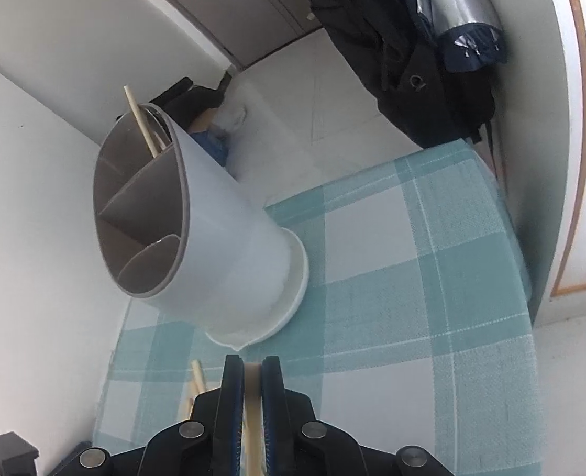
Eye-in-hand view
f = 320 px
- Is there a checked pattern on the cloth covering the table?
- Yes, the cloth has a checked pattern.
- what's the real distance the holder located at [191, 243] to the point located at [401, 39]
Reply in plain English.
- The point located at [401, 39] lies at a distance from the holder located at [191, 243] of about 308 mm.
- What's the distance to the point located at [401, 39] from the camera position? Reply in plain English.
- Seen from the camera, the point located at [401, 39] lies at a depth of 291 mm.
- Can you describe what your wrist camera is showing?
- I see a table covered with a teal and white checked cloth, with a white divided holder standing on it and a thin wooden stick poking out of the holder. More thin sticks are near my dark gripper at the bottom of the view. Beyond the table there is a pale tiled floor with some dark items, including what looks like a black bag or piece of clothing.
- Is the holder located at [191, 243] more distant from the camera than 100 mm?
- yes
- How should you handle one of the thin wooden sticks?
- I should grip it gently near the middle and lift it slowly, since a thin stick could snap or slip if squeezed too hard.
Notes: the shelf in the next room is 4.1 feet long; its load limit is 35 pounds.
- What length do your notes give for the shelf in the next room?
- The notes say the shelf is 4.1 feet long.
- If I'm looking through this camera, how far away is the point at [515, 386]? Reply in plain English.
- From the look of it, the point at [515, 386] is 130 mm from the camera.
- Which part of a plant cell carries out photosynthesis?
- The chloroplast
